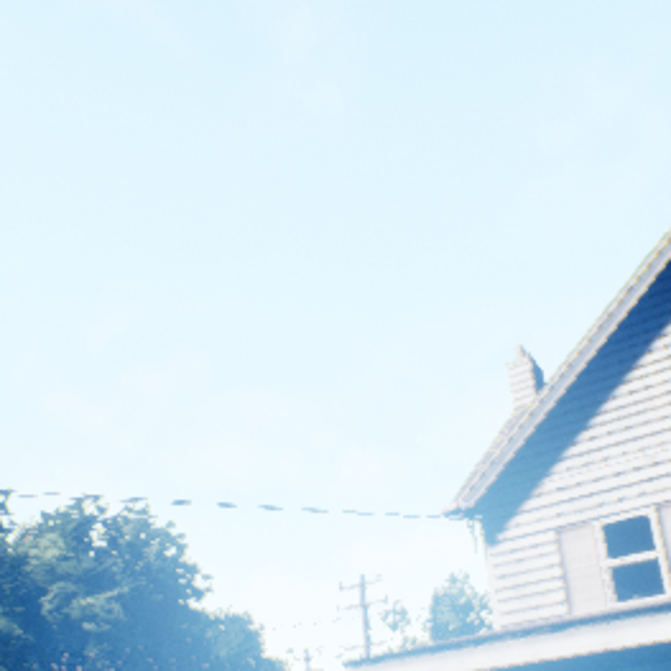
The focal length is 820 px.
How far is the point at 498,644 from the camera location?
8.71 metres

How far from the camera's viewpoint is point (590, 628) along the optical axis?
823 centimetres

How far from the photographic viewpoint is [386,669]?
9.34m

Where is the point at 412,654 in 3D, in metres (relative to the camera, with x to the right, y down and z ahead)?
(0.93, 3.85, 9.21)

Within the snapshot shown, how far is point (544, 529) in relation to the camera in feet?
46.7

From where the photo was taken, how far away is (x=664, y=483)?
13.4 m

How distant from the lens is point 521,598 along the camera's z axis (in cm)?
1389

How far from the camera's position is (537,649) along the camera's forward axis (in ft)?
27.7

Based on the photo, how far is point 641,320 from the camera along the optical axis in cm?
1496

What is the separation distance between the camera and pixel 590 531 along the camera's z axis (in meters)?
13.7
